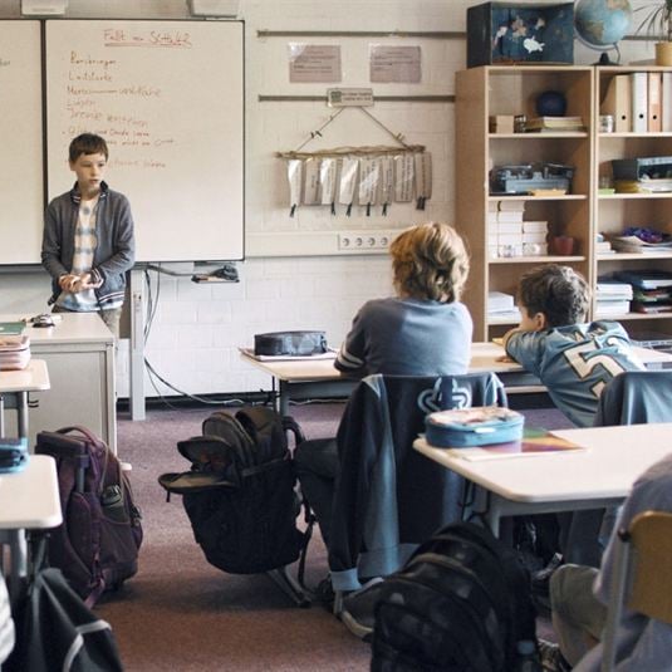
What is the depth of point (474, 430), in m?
3.02
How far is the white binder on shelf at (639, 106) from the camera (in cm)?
710.5
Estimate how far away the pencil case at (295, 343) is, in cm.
462.9
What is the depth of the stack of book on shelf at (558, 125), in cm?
705.5
